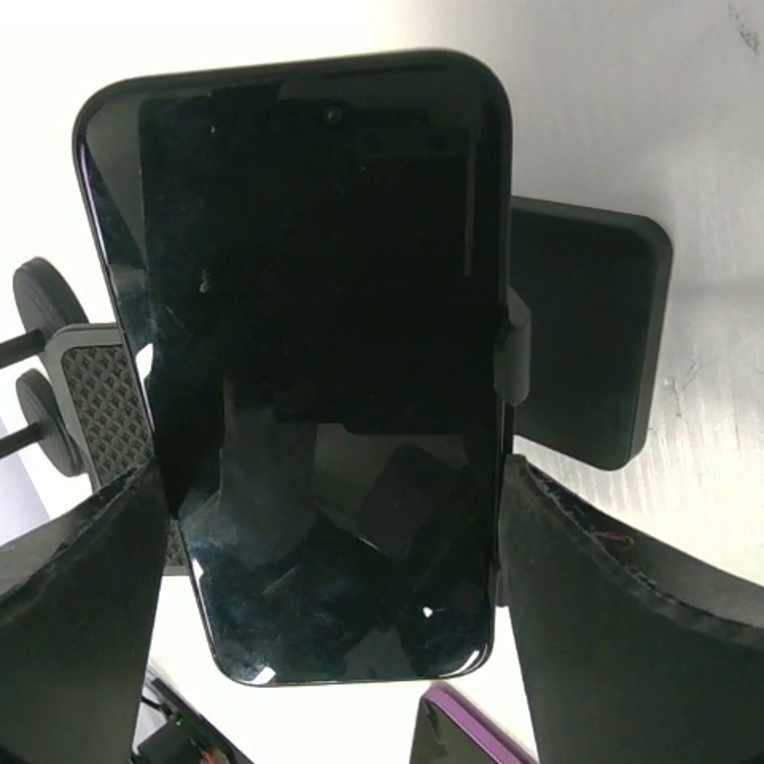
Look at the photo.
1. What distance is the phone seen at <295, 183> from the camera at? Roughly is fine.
About 4 in.
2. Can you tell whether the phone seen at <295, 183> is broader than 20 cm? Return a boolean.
False
